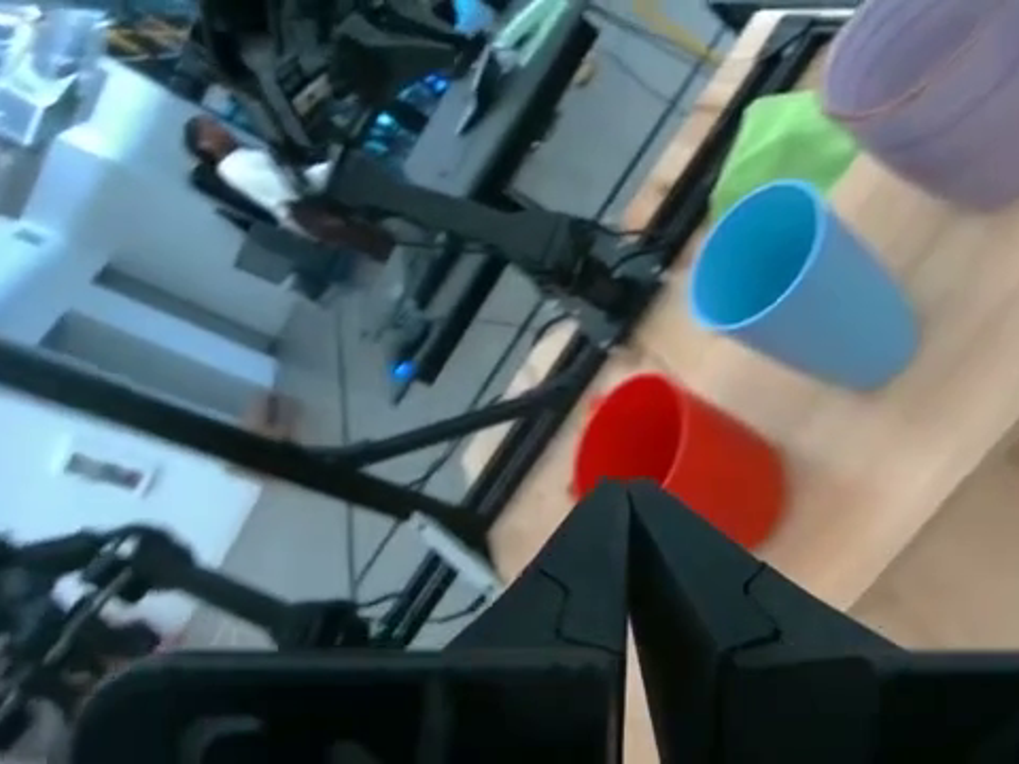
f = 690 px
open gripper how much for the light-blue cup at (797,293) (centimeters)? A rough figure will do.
Approximately 7 cm.

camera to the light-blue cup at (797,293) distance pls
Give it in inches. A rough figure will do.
Approximately 11 in.

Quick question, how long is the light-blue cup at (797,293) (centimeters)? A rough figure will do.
Approximately 12 cm.

